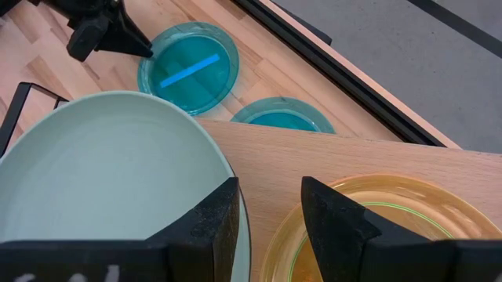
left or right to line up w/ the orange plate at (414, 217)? Looks like right.
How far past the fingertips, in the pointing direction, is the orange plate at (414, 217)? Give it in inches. 1.8 inches forward.
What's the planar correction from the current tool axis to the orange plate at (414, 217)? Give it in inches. Move 3.9 inches right and 2.0 inches down.
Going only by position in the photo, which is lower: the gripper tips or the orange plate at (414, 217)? In the photo, the orange plate at (414, 217) appears lower than the gripper tips.
